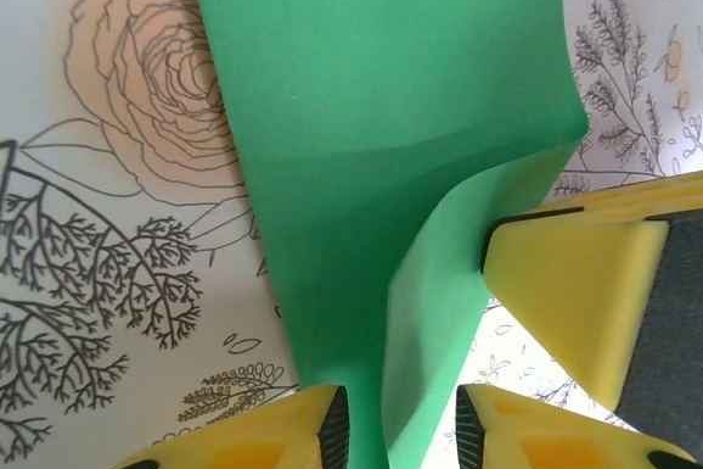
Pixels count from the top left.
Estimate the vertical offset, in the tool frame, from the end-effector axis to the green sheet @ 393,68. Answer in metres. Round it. up by 0.06
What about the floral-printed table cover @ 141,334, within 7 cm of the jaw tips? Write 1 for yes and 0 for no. 1
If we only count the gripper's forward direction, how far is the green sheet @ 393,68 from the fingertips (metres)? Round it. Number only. 0.03
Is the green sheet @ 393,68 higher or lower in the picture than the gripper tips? higher
